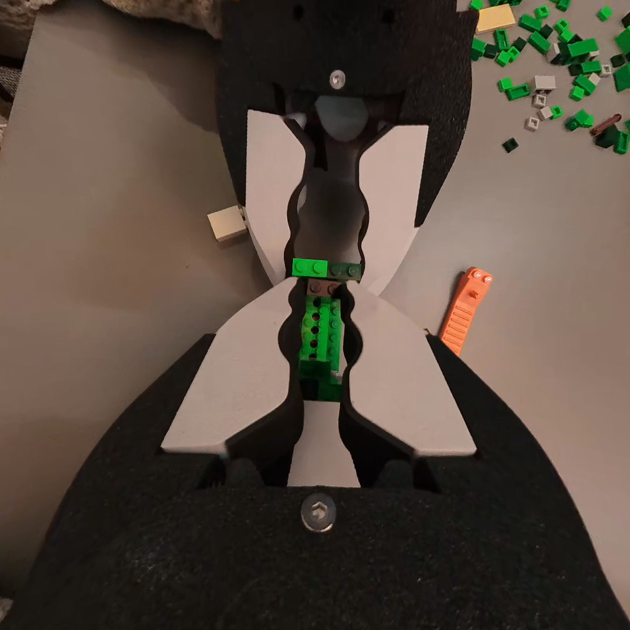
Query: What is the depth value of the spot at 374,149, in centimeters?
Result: Approx. 11.9 cm.
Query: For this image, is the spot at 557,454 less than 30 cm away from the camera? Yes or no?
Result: Yes.
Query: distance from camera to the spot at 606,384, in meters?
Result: Approx. 0.210 m.
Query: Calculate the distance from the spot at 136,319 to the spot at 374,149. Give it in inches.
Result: Approx. 6.5 in.
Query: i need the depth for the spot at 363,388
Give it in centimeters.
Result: Approx. 7.7 cm.
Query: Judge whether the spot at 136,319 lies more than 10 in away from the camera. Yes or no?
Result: No.
